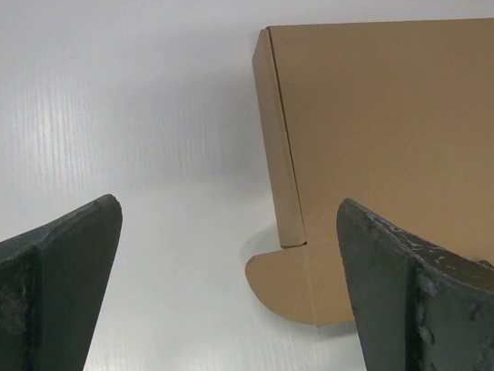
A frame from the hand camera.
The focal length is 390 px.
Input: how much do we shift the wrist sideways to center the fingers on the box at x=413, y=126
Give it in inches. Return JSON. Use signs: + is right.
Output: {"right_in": 5.8}
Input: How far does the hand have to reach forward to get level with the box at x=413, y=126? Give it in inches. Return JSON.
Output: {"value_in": 5.8}
